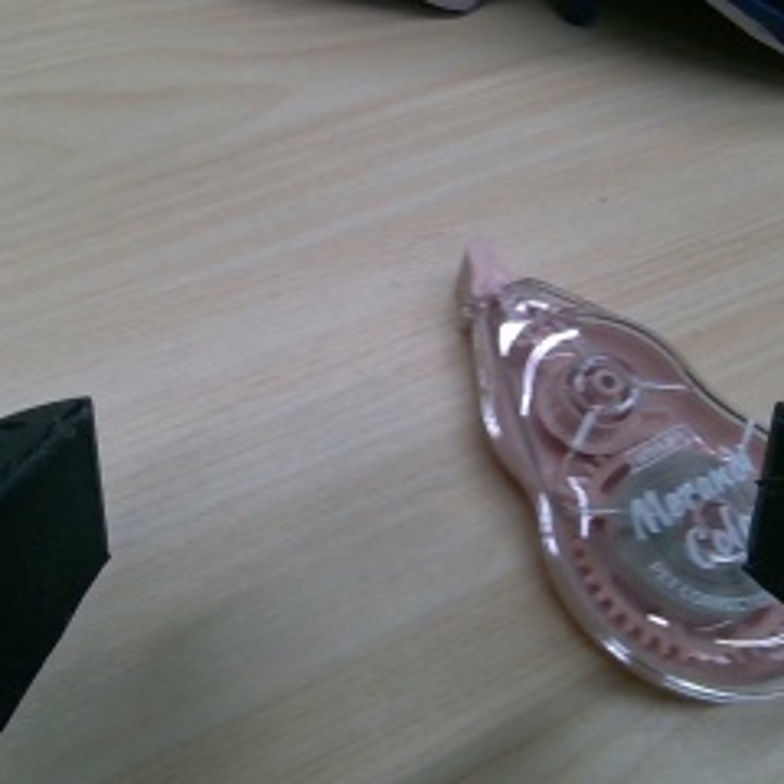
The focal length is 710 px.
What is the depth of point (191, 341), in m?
0.140
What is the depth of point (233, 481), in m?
0.126
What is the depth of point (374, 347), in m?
0.143
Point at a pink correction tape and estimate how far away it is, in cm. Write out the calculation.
Position in the image: (625, 449)
Opposite edges: (564, 296), (744, 698)
Span in the image = √((744 − 564)² + (698 − 296)²) = 440 px
Physical span ≈ 7.6 cm
Depth = focal length × physical span / span in the image = 710 × 7.6 / 440 = 12.3 cm
